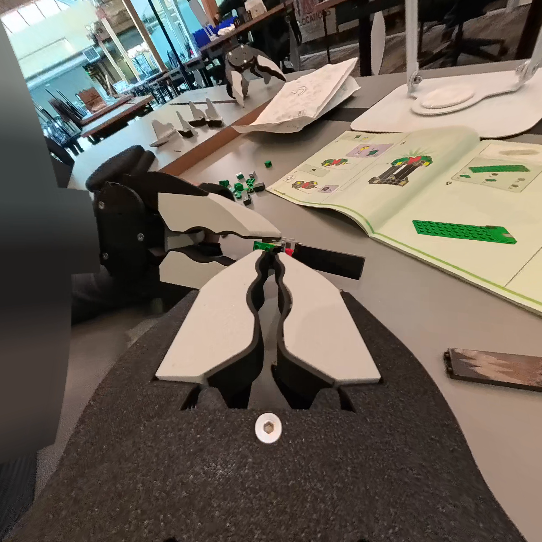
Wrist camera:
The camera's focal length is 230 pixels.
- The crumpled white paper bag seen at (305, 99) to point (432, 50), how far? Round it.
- I get 314 cm.
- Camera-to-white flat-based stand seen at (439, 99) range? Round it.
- Somewhere near 32 cm.
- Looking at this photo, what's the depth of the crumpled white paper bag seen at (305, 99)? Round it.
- 41 cm from the camera.
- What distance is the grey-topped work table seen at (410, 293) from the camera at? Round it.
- Estimated at 17 cm.
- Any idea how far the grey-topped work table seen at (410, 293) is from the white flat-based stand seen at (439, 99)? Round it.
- I'd say 32 cm.
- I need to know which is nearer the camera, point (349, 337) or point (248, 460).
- It's point (248, 460).
